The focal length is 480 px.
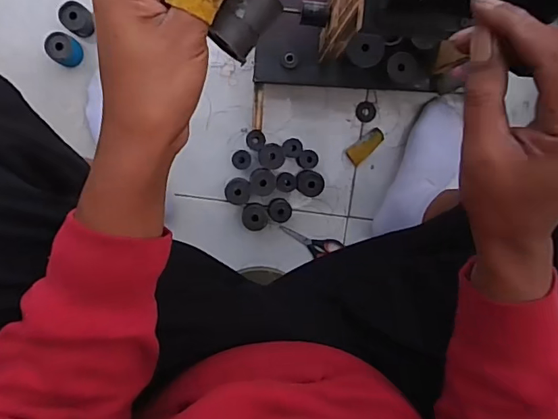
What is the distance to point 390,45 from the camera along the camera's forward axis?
27.97 inches

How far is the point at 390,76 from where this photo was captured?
736 mm

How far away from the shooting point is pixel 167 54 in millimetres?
286

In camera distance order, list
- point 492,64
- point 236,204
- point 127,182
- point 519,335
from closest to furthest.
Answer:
point 492,64 < point 127,182 < point 519,335 < point 236,204

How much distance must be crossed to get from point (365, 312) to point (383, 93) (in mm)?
454

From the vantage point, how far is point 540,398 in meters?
0.35

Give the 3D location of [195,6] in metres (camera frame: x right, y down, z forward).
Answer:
(-0.050, -0.122, 0.291)

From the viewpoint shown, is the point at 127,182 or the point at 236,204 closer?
the point at 127,182

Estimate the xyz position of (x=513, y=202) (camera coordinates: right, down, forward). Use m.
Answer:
(0.138, -0.004, 0.283)

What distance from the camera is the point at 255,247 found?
86.6 cm

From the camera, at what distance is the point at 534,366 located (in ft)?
1.14

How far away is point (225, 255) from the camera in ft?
2.83

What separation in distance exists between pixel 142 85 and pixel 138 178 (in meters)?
0.06

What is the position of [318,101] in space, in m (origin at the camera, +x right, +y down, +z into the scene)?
(0.069, -0.190, 0.845)

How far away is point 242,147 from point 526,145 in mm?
605

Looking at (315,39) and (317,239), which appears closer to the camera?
(315,39)

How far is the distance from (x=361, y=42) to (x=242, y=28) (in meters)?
0.41

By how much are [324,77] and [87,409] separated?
1.932 feet

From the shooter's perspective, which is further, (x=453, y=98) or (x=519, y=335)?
(x=453, y=98)

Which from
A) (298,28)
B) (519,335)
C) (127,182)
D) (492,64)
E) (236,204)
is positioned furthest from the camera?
(236,204)

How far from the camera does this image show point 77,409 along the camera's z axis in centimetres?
32.7

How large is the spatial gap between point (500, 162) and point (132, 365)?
0.29 m

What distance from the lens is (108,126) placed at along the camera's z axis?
300 mm
